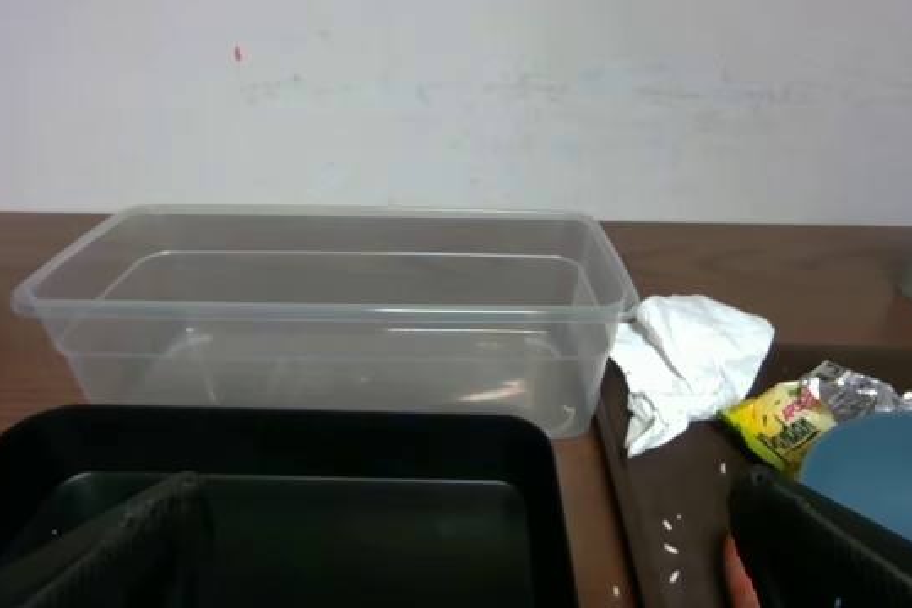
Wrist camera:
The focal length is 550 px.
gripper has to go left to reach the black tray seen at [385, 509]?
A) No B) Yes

B) Yes

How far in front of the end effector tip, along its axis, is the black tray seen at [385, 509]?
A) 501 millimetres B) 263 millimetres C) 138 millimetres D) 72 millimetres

C) 138 millimetres

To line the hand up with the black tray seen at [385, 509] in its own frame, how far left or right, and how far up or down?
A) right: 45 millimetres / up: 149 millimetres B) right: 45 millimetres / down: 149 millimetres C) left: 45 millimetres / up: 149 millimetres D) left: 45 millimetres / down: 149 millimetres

D) left: 45 millimetres / down: 149 millimetres

